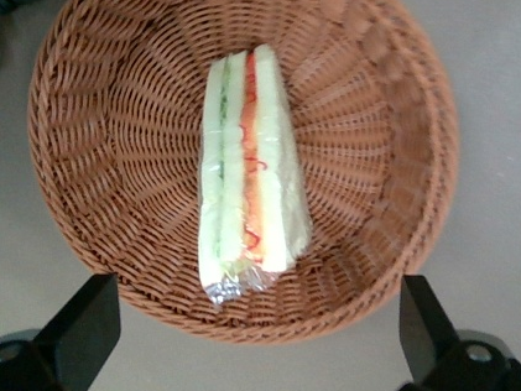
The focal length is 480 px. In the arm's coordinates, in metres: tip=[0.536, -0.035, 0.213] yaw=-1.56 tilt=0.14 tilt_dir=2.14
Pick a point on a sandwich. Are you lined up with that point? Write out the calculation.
Sandwich: at (250, 177)
Going straight down, the gripper lands at: (312, 139)
Gap right in the picture ≈ -0.029 m
Gap up in the picture ≈ -0.005 m
Picture right, in the arm's axes = (cos(yaw), sin(yaw)) = (cos(-1.56), sin(-1.56)) = (0.011, -1.000)
Picture up, in the arm's axes = (-sin(yaw), cos(yaw)) = (1.000, 0.011)
Move = gap right · picture right + gap up · picture up = -0.029 · (0.011, -1.000) + (-0.005) · (1.000, 0.011) = (-0.005, 0.029) m
Target = tip + move = (0.536, -0.035) + (-0.005, 0.029) = (0.531, -0.006) m
Length of the move = √((-0.005)² + 0.029²) = 0.029 m
Lined up (within 0.02 m)? 0.029 ≥ 0.02, so no
